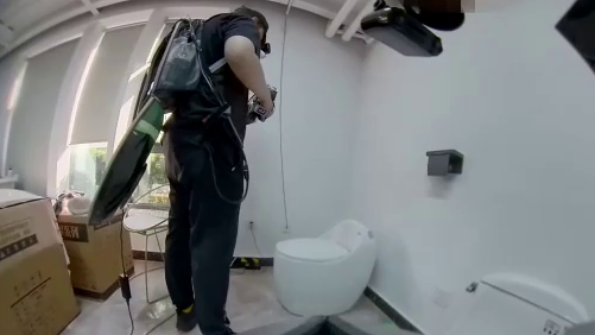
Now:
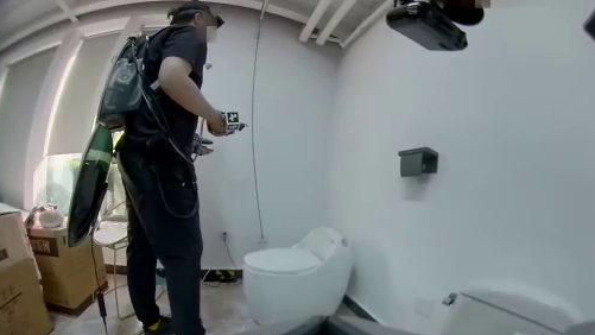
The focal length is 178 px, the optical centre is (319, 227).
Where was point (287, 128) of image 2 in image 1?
[314, 123]
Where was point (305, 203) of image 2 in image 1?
[329, 196]
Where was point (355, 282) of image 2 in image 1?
[377, 273]
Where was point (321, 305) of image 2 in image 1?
[345, 294]
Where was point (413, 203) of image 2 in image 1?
[438, 200]
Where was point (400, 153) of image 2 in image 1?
[428, 153]
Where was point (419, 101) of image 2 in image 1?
[447, 104]
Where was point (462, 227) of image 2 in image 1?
[482, 225]
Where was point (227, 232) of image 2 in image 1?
[253, 221]
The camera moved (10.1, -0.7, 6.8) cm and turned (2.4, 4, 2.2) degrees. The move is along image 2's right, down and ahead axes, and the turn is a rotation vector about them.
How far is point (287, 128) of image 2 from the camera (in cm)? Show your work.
Match in image 1: (314, 123)
Lens distortion: too large to triangulate
Depth by eye ≈ 156.6 cm
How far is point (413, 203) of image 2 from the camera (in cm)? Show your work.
Match in image 1: (438, 200)
Lens distortion: too large to triangulate
Depth by eye ≈ 90.5 cm
